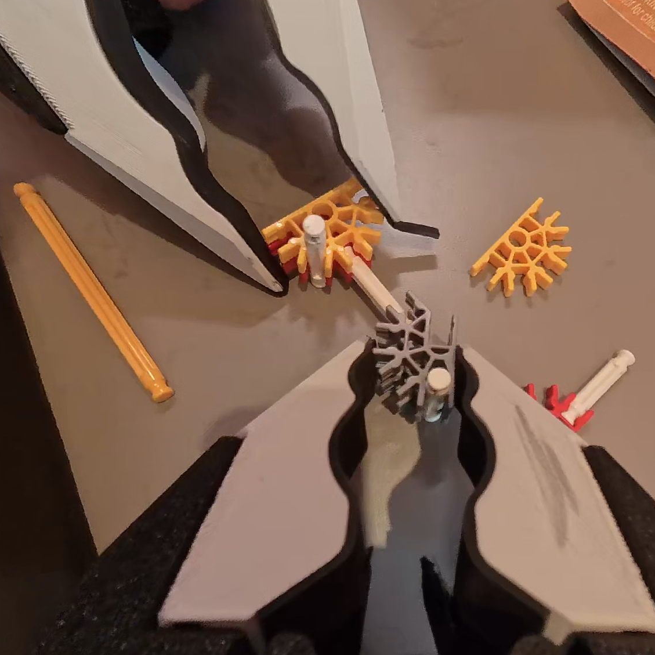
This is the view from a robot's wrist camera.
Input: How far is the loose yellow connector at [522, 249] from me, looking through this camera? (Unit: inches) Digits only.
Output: 6.1
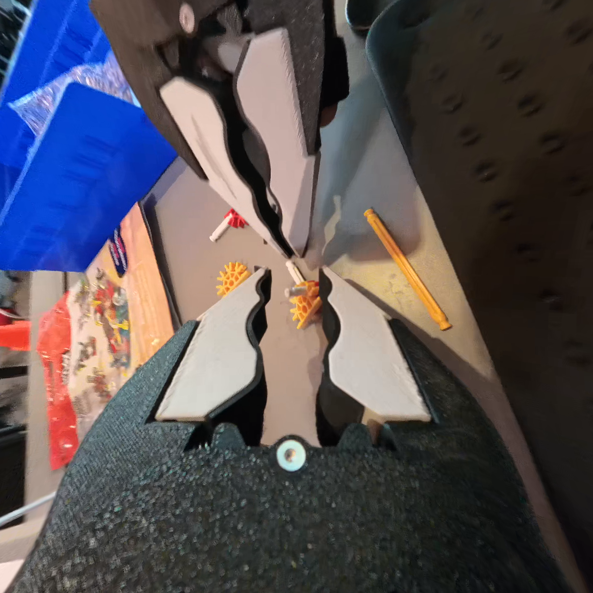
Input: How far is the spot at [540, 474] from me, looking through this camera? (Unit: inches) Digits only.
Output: 4.3
